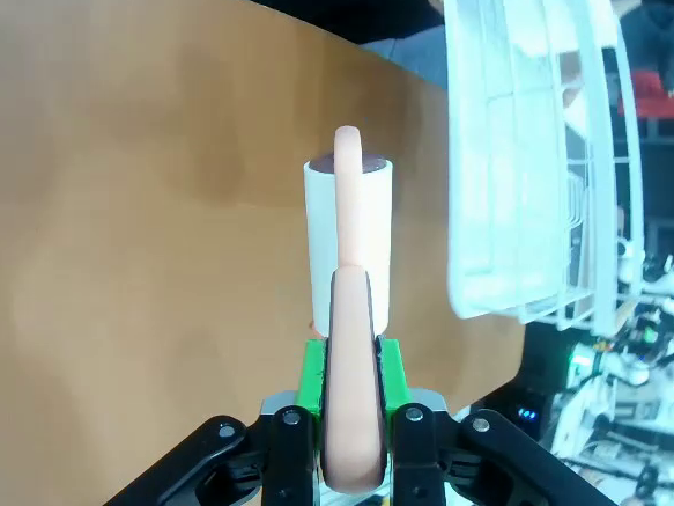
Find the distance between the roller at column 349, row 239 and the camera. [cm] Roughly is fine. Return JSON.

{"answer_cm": 19}

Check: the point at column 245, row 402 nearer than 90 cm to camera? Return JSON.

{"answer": true}

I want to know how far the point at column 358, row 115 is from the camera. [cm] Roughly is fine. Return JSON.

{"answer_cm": 52}

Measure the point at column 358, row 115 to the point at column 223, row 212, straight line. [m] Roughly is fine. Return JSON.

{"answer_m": 0.23}

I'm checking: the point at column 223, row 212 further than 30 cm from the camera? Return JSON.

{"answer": true}

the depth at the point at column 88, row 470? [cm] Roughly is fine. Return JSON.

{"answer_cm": 31}

